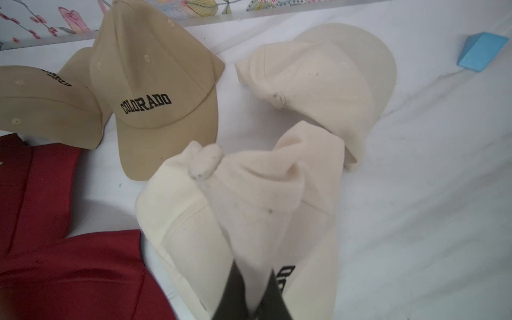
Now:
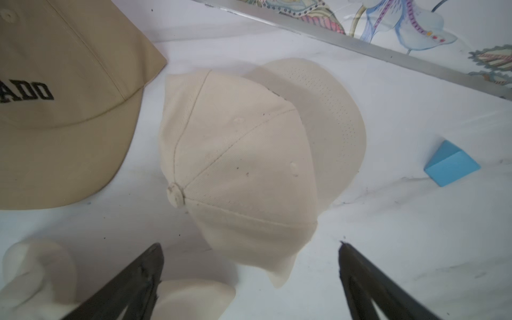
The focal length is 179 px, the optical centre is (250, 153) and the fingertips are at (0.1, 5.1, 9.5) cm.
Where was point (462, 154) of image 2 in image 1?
[486, 35]
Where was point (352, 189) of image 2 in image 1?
[395, 98]
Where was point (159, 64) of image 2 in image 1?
[221, 67]
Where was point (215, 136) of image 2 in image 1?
[288, 65]
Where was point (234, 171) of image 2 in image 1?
[308, 75]
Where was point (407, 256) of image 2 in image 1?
[468, 133]
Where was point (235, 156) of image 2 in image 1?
[306, 68]
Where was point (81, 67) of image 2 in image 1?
[182, 79]
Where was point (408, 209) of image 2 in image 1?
[454, 98]
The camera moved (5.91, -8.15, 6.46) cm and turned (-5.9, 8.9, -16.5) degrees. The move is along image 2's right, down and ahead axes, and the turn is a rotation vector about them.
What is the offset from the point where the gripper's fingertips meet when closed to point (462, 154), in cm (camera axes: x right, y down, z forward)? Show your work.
Same point in image 1: (486, 35)
Lens distortion: small, but non-square pixels can throw off triangulation
Depth by eye ~ 20.4 cm
Right of the camera = (x - centre x) * depth / focal length = (462 - 250) * 20.4 / 179 = 24.2 cm
Down from the camera = (y - centre y) * depth / focal length = (154 - 153) * 20.4 / 179 = 0.1 cm
Offset = (right, down, depth) - fingertips = (24.2, 0.1, 20.4) - (0.1, 5.1, 9.5) = (24.1, -5.0, 10.9) cm
Is that point where the fingertips would close? no
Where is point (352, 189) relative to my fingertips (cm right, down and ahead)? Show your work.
Same point in image 1: (395, 98)
Lens distortion: small, but non-square pixels can throw off triangulation
Depth by eye ~ 21.0 cm
Right of the camera ~ 12.0 cm
Down from the camera ~ 3.9 cm
Offset = (right, down, depth) - fingertips = (12.0, 3.9, 21.0) - (0.1, 5.1, 9.5) = (11.9, -1.2, 11.5) cm
Is that point where the fingertips would close? no
